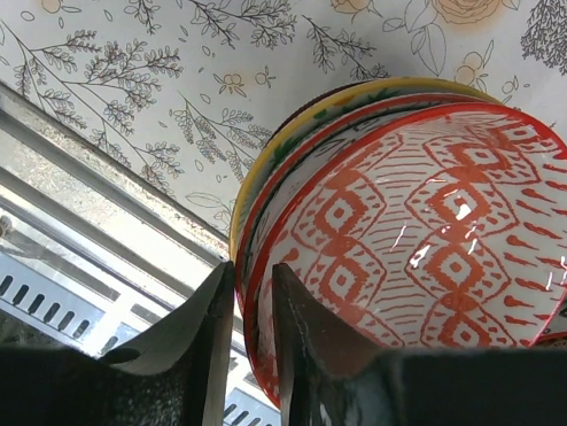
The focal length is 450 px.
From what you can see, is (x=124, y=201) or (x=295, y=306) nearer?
(x=295, y=306)

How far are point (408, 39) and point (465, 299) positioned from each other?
0.428 ft

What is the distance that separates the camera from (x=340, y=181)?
15.7 cm

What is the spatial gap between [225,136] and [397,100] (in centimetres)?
12.8

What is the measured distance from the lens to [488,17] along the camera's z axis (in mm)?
227

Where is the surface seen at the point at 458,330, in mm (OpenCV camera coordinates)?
(68, 46, 180)

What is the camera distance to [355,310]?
181 mm

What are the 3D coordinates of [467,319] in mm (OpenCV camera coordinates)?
(72, 42, 179)

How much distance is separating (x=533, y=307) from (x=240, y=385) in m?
0.208

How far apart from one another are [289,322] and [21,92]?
208 mm

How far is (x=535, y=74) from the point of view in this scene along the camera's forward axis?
24.0 centimetres

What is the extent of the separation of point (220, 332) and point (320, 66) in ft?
0.581

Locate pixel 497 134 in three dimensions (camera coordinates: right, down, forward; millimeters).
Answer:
(66, -24, 143)

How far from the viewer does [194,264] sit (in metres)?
0.274

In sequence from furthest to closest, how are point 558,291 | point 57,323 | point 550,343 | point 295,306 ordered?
point 57,323
point 550,343
point 558,291
point 295,306

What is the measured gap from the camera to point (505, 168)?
6.08 inches

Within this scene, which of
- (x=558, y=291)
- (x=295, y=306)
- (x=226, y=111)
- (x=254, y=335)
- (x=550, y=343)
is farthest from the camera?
(x=226, y=111)

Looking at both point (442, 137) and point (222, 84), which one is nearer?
point (442, 137)

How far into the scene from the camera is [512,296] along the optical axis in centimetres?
17.2

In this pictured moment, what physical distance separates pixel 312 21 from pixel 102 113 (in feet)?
0.389

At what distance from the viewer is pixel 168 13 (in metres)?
0.216

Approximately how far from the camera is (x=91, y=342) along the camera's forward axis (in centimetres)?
29.3

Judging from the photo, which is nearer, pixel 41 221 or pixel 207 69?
pixel 207 69
